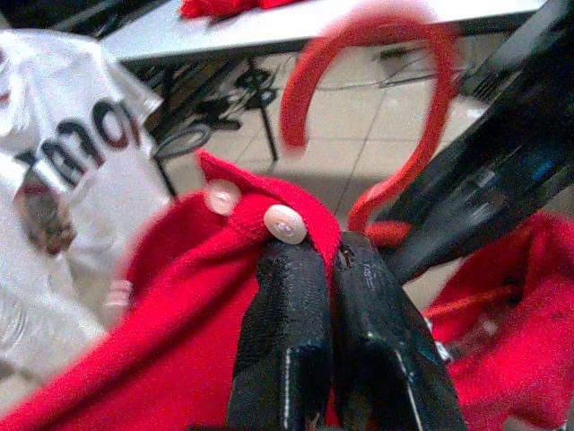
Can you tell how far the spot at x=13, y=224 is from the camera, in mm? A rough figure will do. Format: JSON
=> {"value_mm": 547}
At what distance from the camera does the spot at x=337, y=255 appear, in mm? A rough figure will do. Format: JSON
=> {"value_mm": 78}
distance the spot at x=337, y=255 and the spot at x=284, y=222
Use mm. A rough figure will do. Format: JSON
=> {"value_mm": 13}
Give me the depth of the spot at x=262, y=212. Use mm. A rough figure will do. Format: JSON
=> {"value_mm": 87}
